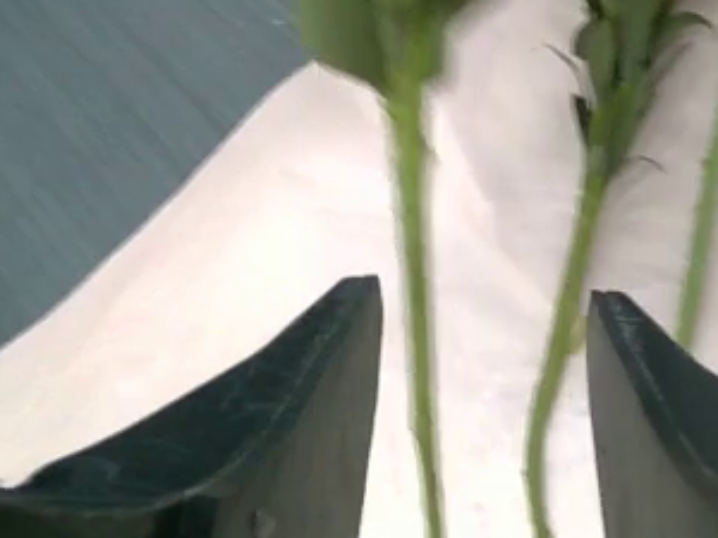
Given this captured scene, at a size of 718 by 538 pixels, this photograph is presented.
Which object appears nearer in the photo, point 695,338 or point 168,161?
point 695,338

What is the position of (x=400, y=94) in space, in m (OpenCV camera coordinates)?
(0.007, -0.028, 0.149)

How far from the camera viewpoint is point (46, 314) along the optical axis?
18.17 inches

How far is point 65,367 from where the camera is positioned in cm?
44.0

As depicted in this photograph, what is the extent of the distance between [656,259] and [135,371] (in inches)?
8.87

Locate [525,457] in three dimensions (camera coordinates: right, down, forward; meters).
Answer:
(0.058, 0.065, 0.323)

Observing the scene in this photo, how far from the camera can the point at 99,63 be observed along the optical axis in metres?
0.508

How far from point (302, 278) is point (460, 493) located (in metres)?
0.114

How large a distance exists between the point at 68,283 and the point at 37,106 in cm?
11.4

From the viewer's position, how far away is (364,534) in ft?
1.128

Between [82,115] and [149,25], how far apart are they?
0.058 m

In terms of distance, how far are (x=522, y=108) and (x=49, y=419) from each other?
24.4cm

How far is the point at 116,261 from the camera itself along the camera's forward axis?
0.450m

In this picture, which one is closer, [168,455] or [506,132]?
[168,455]

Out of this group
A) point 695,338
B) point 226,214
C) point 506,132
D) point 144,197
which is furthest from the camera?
point 144,197

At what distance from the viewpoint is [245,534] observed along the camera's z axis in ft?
0.242

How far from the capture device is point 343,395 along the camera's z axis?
114mm

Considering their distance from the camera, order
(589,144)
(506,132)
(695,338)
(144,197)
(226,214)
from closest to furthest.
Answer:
(695,338) < (589,144) < (506,132) < (226,214) < (144,197)

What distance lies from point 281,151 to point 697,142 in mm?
184

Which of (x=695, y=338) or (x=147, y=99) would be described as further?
(x=147, y=99)

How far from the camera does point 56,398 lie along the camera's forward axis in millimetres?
435

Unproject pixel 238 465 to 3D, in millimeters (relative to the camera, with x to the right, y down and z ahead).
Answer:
(-10, 16, 80)

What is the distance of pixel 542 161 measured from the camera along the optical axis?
1.180 feet
